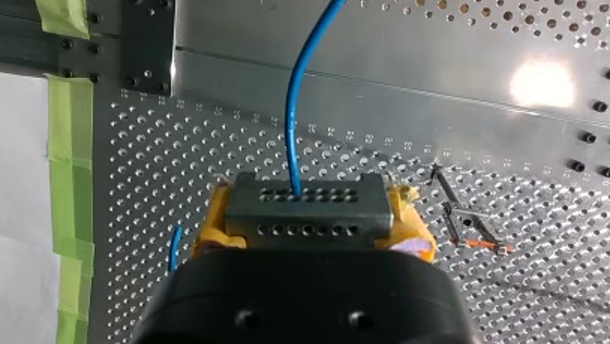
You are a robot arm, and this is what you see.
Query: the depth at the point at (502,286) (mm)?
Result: Around 497 mm.
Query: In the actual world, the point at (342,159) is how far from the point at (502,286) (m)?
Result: Around 0.229 m.
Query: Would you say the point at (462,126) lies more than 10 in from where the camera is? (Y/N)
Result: Y.
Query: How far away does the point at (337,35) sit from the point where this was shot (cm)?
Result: Around 43.2 cm.
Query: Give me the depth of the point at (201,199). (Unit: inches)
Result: Around 19.8 in.
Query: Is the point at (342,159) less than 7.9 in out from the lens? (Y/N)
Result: N.
